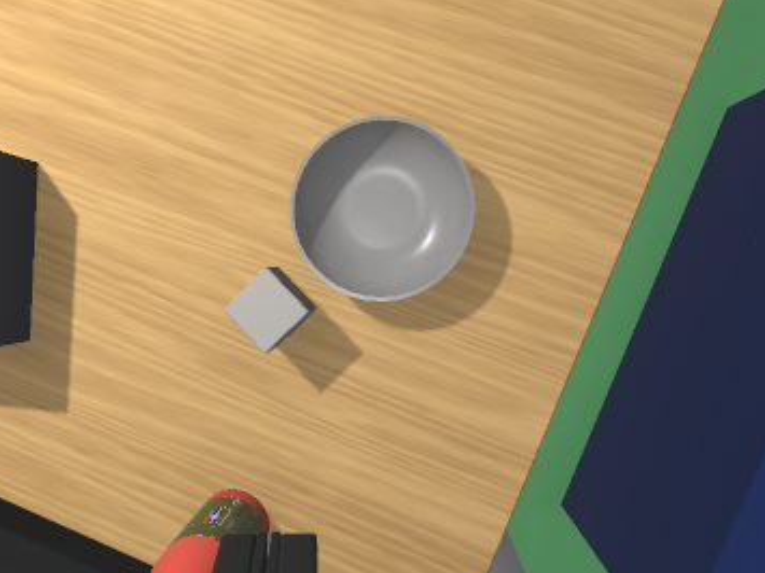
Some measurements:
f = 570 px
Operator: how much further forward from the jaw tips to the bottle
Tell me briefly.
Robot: Estimated 192 mm.
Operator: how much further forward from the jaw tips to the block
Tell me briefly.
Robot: Estimated 261 mm.
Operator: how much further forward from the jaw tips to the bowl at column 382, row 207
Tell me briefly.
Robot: Estimated 293 mm.
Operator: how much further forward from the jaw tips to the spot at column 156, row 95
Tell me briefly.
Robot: Estimated 332 mm.
